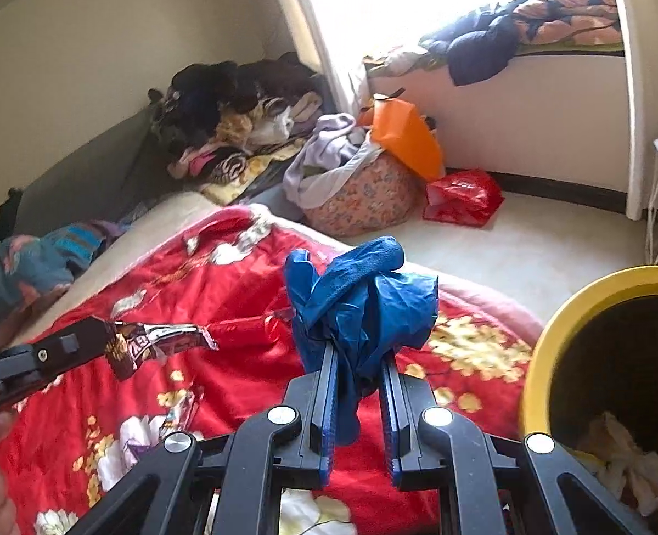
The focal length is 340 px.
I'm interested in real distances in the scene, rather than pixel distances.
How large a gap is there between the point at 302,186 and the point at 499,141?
0.933 meters

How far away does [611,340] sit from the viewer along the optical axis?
8.81 inches

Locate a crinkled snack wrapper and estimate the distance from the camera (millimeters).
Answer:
(158, 338), 173 millimeters

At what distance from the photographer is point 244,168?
1689mm

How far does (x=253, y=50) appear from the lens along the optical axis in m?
2.279

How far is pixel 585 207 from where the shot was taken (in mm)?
1097

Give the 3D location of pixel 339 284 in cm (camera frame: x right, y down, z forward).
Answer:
(0.4, 0.6, 12.1)

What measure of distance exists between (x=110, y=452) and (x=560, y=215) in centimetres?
153.1

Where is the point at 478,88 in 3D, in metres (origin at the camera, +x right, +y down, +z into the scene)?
(0.634, -0.787, 1.216)

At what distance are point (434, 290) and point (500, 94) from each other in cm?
143.5

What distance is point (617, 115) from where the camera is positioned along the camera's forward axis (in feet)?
2.569

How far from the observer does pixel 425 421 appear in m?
0.074

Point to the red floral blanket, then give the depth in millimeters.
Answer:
(230,292), 462 millimeters

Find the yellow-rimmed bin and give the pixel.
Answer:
(652,278)

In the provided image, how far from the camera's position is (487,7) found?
0.983m

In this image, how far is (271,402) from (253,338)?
0.084 m

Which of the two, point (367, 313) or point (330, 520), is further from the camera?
point (330, 520)

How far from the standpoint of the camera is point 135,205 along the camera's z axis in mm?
1910

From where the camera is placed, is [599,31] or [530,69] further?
[530,69]

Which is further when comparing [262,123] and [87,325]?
[262,123]
